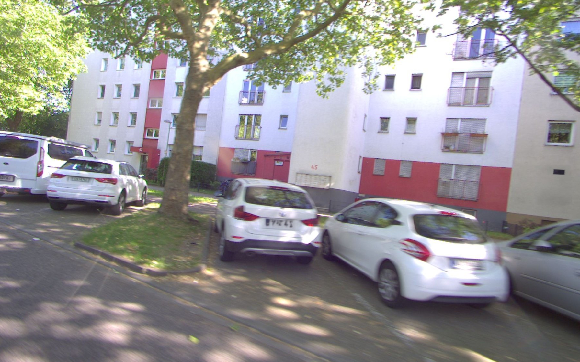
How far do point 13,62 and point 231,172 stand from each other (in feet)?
47.7

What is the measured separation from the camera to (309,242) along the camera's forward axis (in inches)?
215

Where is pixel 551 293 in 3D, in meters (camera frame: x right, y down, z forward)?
(3.68, 1.53, 4.39)

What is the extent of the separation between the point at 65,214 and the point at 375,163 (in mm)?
17632

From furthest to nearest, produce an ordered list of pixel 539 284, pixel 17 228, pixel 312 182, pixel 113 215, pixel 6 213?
pixel 312 182 → pixel 113 215 → pixel 6 213 → pixel 17 228 → pixel 539 284

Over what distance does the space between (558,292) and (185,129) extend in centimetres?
778

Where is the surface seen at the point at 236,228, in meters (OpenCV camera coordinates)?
(-0.87, 0.75, 5.22)

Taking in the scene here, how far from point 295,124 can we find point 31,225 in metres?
14.6

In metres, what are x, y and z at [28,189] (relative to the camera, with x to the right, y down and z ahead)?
(-7.94, 0.27, 9.81)

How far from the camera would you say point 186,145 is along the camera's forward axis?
7973 millimetres

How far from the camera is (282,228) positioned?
17.8 feet

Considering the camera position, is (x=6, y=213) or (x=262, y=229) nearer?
(x=262, y=229)

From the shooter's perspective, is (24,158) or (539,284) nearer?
(539,284)

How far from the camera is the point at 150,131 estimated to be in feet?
105

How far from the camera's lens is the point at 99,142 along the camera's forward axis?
111 ft

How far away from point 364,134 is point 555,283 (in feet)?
58.9

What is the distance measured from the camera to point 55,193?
8.54m

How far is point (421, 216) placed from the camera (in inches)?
176

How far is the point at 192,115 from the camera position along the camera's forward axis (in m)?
8.03

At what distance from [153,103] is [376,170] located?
22860 mm

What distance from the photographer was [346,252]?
5910mm

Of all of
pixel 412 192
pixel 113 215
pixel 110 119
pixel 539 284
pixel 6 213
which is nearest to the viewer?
pixel 539 284

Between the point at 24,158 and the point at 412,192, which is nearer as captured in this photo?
the point at 24,158
